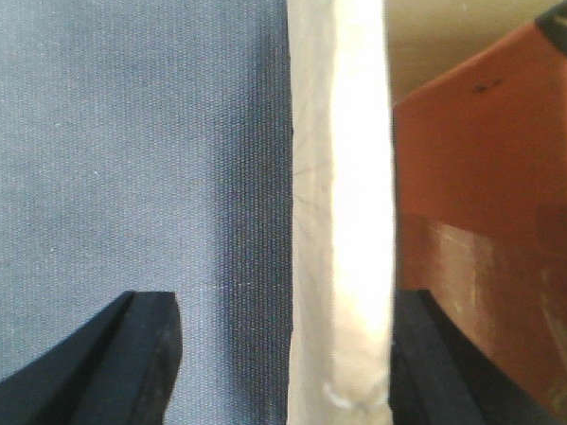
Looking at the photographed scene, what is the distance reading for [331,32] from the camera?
78mm

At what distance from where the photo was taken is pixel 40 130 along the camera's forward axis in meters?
0.24

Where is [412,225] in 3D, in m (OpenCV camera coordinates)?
(0.059, 0.006, 0.216)

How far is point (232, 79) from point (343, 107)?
178 millimetres

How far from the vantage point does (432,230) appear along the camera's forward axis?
190mm

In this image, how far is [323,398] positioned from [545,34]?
0.09 m

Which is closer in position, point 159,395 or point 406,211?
point 159,395

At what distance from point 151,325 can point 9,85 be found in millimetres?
196

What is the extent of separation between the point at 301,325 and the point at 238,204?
0.441 feet

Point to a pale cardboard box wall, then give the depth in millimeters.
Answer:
[345, 219], 75 millimeters

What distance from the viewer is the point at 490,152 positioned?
132 millimetres

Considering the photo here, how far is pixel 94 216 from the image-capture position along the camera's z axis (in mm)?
241

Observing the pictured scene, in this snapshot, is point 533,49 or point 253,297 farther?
point 253,297

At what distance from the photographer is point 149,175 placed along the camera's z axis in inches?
9.52

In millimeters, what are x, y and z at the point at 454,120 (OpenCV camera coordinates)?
(56, -30, 154)

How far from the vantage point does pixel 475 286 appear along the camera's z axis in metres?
0.16

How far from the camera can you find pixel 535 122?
0.357ft

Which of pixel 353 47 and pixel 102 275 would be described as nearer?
pixel 353 47
